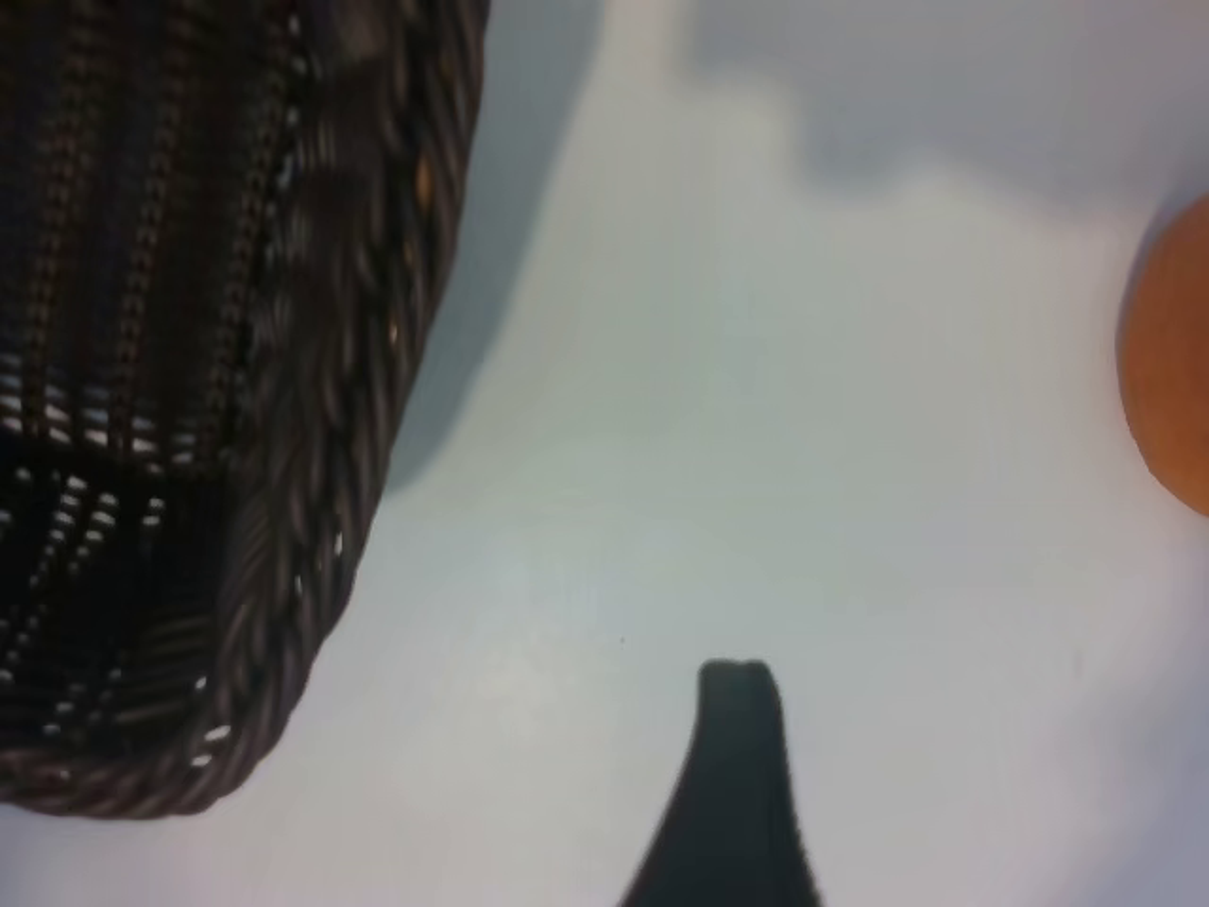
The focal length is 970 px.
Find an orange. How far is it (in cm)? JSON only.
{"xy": [1175, 376], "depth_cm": 20.9}
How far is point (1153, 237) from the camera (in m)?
0.221
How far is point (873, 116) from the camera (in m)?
0.223
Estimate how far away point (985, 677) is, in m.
0.228
